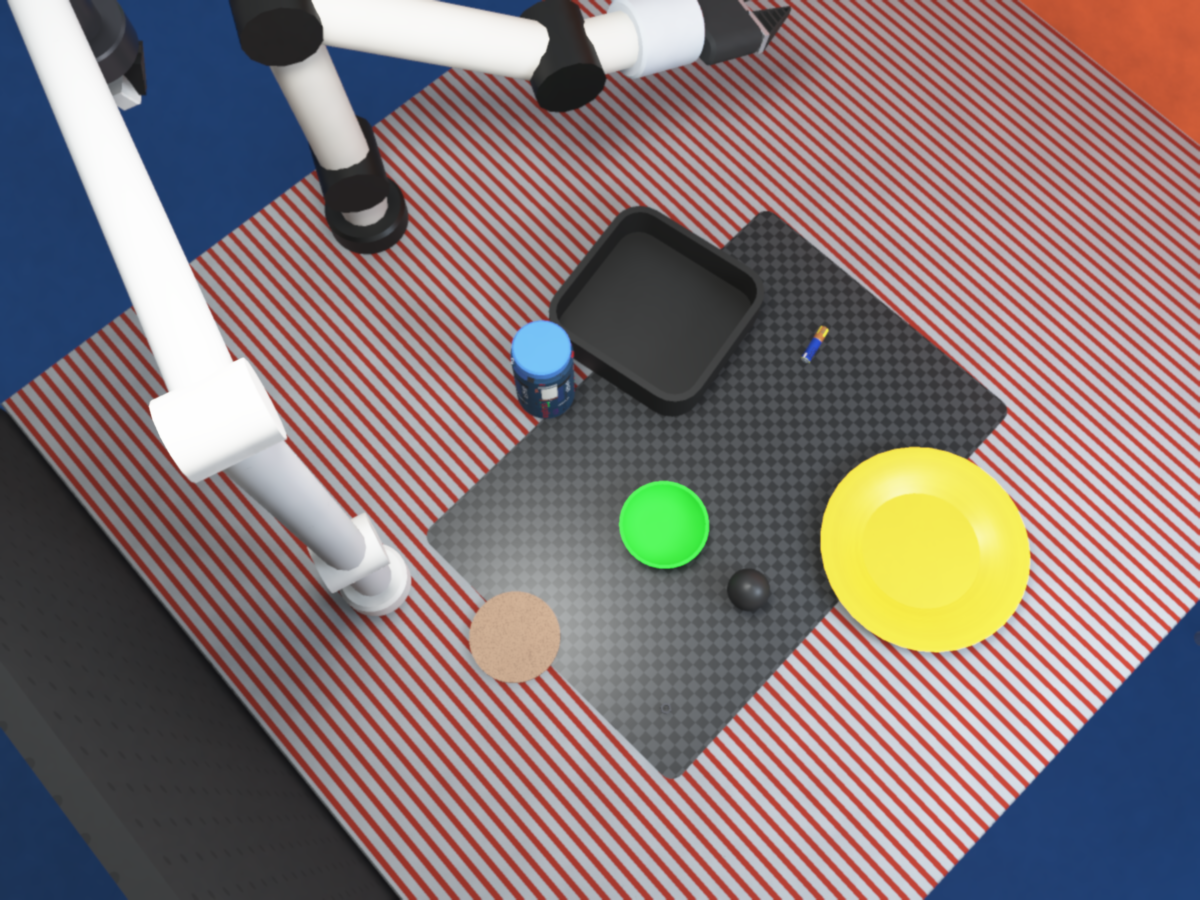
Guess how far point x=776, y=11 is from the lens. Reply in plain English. Roughly 43.1 in from the viewpoint.
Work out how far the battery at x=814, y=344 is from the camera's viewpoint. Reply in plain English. 47.2 in, roughly.
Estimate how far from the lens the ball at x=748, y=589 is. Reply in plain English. Around 42.6 in.
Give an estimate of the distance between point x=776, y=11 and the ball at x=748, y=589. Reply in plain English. Roughly 22.5 in.
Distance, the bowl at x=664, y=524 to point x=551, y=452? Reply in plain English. It comes to 5.6 in.
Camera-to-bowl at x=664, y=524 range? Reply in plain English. Around 44.9 in.
